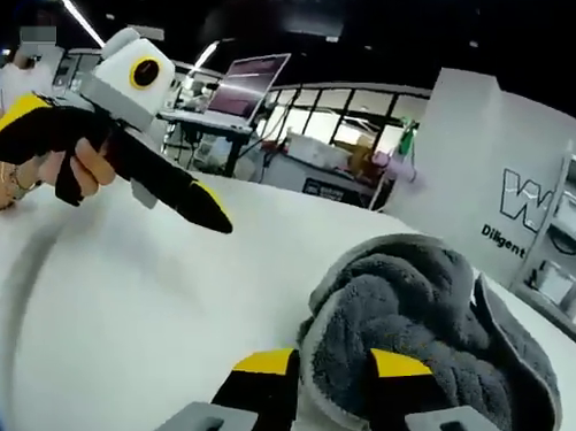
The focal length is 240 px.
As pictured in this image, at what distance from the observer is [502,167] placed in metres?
1.703

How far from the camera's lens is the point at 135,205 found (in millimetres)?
282

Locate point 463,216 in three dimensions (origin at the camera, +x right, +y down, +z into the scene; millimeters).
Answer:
(1769, -31, 2013)

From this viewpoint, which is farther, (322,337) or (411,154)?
(411,154)

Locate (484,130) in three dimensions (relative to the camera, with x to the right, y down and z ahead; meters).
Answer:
(1.998, -0.984, 1.836)

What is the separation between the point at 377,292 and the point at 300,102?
20.109 ft

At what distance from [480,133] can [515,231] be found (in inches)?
43.11

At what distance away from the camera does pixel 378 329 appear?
117 millimetres

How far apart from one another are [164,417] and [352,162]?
2.756 meters

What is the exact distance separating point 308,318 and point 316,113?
5442 millimetres

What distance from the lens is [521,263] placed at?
4.783 feet

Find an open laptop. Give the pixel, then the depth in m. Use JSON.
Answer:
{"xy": [250, 79], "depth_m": 0.673}

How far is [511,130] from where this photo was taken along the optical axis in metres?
1.602

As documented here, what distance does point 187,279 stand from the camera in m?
0.190

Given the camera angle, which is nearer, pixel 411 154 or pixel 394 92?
pixel 411 154

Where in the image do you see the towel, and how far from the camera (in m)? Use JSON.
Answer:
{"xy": [428, 321], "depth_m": 0.118}

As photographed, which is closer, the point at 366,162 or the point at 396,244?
the point at 396,244

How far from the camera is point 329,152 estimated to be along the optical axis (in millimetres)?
2376

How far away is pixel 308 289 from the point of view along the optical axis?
237 mm
